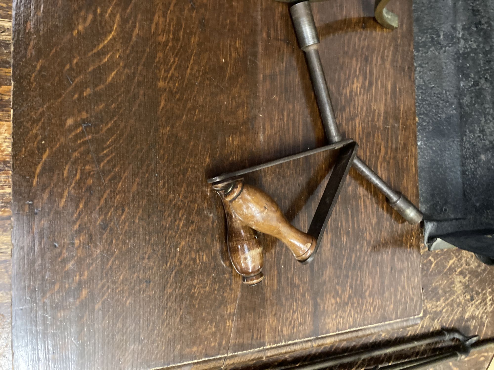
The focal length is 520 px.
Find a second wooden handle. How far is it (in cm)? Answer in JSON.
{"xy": [268, 218], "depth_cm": 48.7}
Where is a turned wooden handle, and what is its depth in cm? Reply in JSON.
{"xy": [242, 245], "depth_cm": 50.1}
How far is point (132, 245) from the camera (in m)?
0.492
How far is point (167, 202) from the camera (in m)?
0.501
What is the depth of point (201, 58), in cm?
51.1
